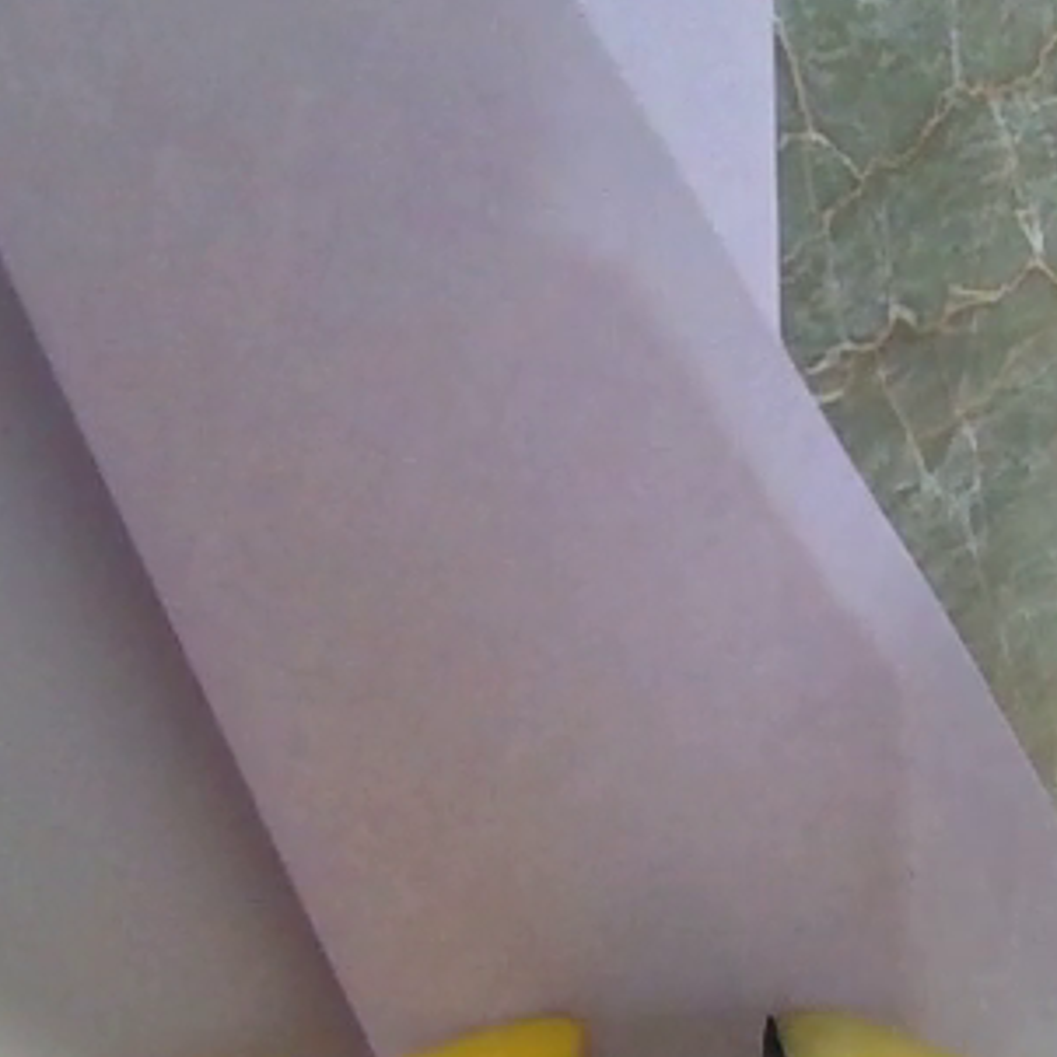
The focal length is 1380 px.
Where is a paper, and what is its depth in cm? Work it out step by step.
Position in the image: (617, 733)
Edge pixels: (145, 556), (731, 263)
Apparent size = sqrt((731 - 145)^2 + (556 - 263)^2) = 655 px
Real size: about 4.1 cm
Depth = focal length * real size / apparent size = 1380 * 4.1 / 655 = 8.6 cm
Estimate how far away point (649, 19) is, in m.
0.099
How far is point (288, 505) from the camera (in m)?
0.079
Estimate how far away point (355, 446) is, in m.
0.080
